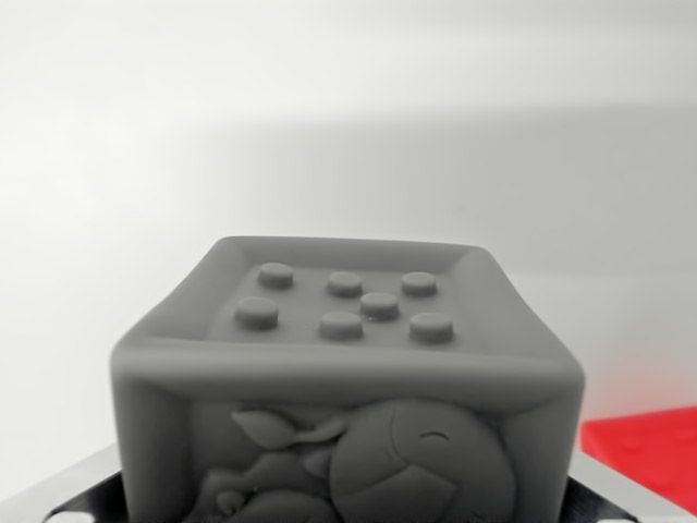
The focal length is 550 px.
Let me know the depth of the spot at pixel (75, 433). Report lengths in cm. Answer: 24.5 cm
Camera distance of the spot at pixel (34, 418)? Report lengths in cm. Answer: 24.3 cm
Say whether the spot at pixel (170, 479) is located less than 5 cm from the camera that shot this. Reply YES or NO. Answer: NO
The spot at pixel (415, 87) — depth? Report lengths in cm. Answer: 20.4 cm
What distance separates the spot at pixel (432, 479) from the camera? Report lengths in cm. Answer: 7.1 cm
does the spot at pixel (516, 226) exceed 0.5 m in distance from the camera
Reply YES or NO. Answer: NO
